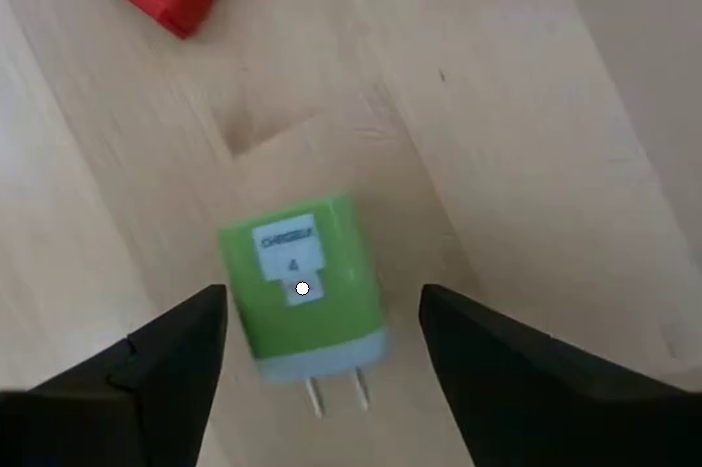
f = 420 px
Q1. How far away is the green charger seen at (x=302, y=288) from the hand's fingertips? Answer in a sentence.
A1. The straight-line distance between the gripper tips and the green charger seen at (x=302, y=288) is 1.6 cm.

